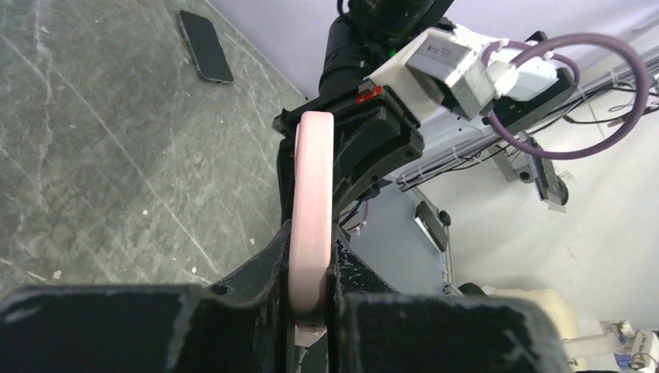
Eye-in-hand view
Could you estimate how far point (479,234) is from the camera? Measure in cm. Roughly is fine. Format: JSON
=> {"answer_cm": 143}
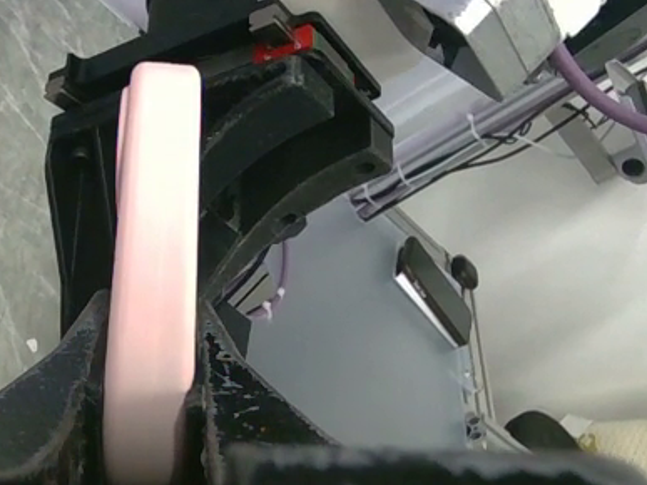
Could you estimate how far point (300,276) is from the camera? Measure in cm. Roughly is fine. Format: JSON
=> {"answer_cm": 81}
